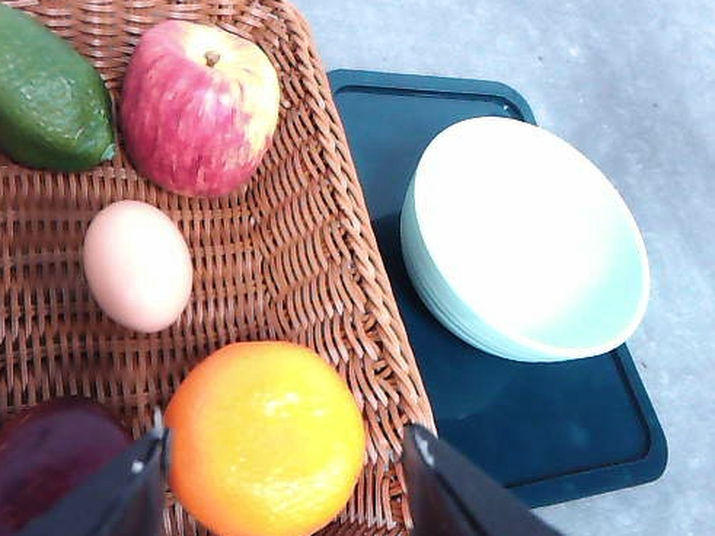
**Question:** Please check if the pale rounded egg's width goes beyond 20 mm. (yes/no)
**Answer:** yes

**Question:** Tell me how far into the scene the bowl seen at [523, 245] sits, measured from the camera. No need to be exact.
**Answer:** Depth: 398 mm.

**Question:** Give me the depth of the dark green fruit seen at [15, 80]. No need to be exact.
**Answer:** The dark green fruit seen at [15, 80] sits about 267 mm away.

